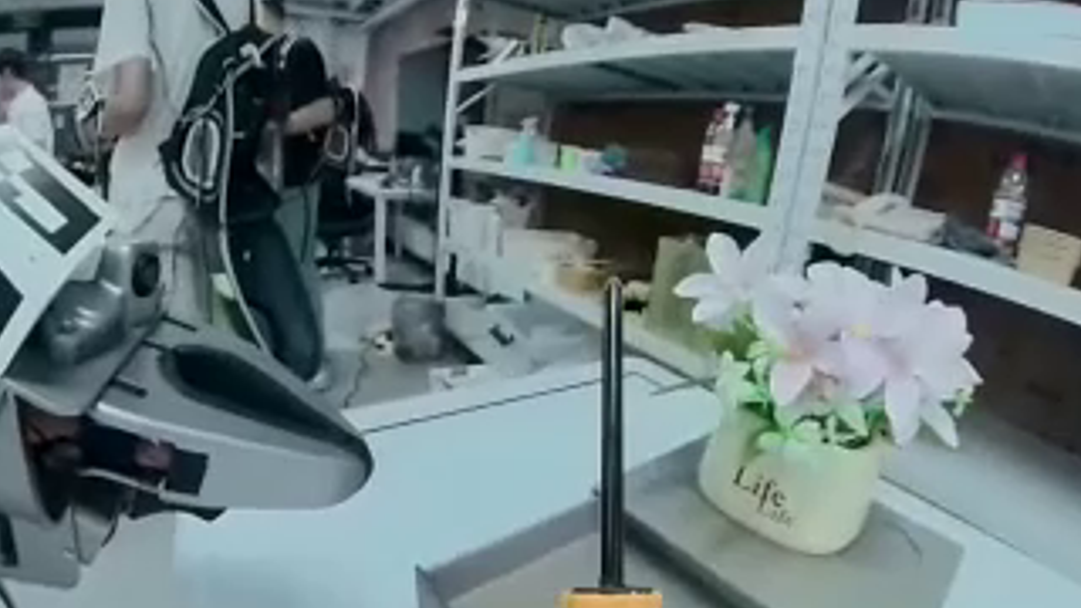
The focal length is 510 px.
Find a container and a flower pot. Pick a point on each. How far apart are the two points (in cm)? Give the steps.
Container: at (1048, 255), depth ~ 74.3 cm
Flower pot: at (805, 494), depth ~ 31.1 cm
Gap in the image plane ~ 72.0 cm
Depth gap = 74.3 - 31.1 = 43.2 cm
Distance = sqrt(gap in the image plane**2 + depth gap**2) = sqrt(72.0**2 + 43.2**2) = 84.0 cm
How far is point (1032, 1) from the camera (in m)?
0.631
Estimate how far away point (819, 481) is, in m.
0.307
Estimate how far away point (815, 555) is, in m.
0.321
